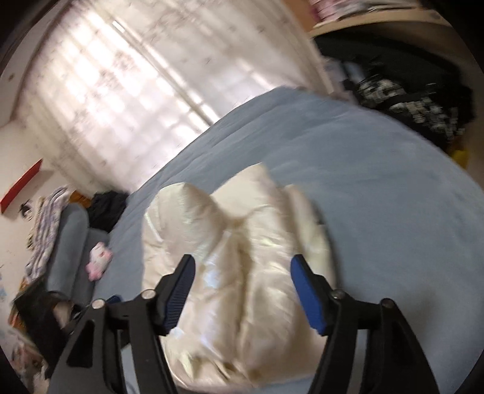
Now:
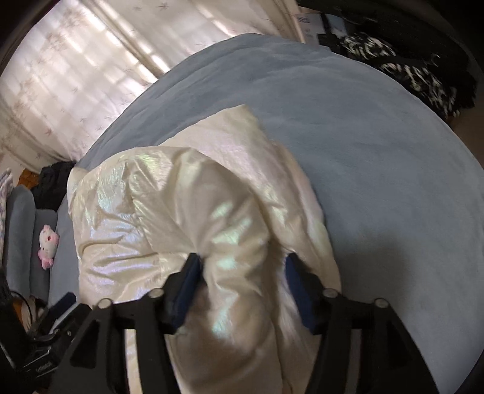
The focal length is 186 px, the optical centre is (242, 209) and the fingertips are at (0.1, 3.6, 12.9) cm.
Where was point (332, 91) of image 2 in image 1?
[347, 143]
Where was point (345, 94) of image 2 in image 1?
[355, 144]
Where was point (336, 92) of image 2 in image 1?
[349, 143]
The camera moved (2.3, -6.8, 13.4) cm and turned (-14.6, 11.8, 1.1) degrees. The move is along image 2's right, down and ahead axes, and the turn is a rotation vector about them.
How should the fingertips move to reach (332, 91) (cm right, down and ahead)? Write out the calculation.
In image 1: (347, 143)
Lens distortion: too large to triangulate
Estimated depth: about 21.6 cm
Right of the camera: about 13.6 cm
Down from the camera: about -17.9 cm
From the fingertips = (right, down, depth) - fingertips = (13.6, -17.9, 21.6) - (0.1, 3.6, 12.9) = (13.5, -21.5, 8.7) cm
Between the fingers? no
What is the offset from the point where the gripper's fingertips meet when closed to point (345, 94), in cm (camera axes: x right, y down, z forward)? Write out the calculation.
In image 1: (355, 144)
Lens distortion: large, but it has little effect on this depth
With the camera's turn undone = (355, 144) rotated by (14.6, -11.8, -1.1) degrees = (316, 93)
Parallax in x = 316 - 345 = -29 px
Pixels from centre = 316 - 242 = 74 px
Depth = (focal length * move right - pixels from centre * move ahead) / parallax = (186 * 2.3 - 74 * 13.4) / (-29) = (427.8 - 991.6) / (-29) = -563.8 / (-29) = 19.4 cm
Right of the camera: about 14.4 cm
Down from the camera: about -16.0 cm
From the fingertips = (right, down, depth) - fingertips = (14.4, -16.0, 19.4) - (0.1, 3.6, 12.9) = (14.3, -19.6, 6.5) cm
Between the fingers? no
